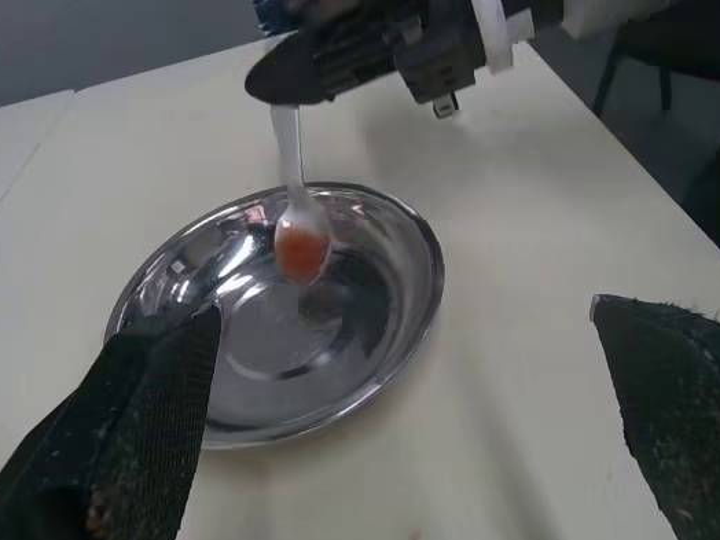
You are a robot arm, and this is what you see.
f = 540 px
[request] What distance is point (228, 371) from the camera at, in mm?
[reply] It's 220 mm away.
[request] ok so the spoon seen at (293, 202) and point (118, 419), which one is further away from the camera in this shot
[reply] It would be the spoon seen at (293, 202).
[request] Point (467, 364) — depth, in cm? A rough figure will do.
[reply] Roughly 21 cm from the viewpoint.
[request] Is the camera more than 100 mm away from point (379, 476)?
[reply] Yes.
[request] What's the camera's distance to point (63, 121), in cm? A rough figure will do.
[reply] Looks like 49 cm.
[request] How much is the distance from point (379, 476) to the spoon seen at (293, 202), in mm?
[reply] roughly 113 mm
